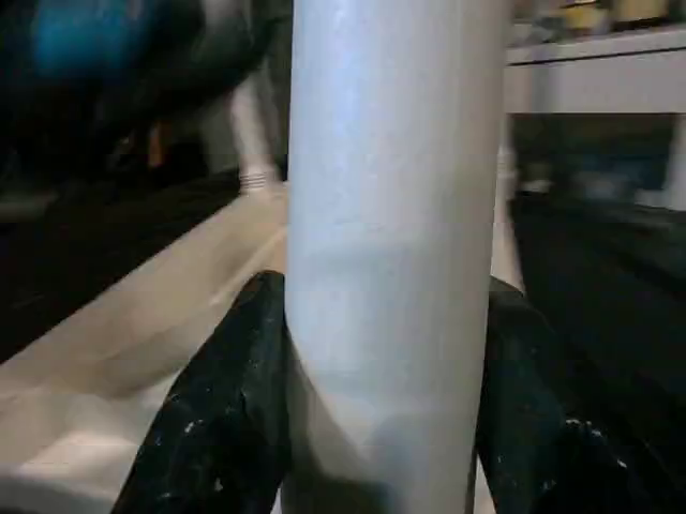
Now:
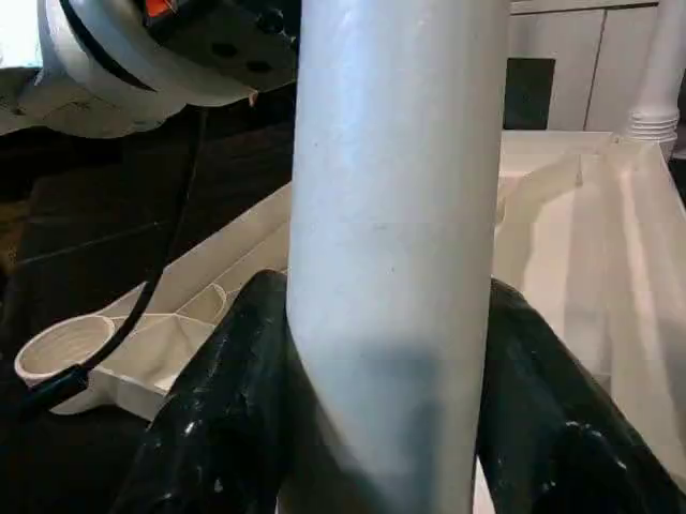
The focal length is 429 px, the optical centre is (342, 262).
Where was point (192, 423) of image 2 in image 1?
on the gripper
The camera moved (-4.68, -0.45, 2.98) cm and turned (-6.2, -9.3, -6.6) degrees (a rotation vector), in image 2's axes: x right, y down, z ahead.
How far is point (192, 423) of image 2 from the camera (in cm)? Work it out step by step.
Same point in image 1: it moves with the camera, so can't triangulate
Estimated depth: about 6.0 cm
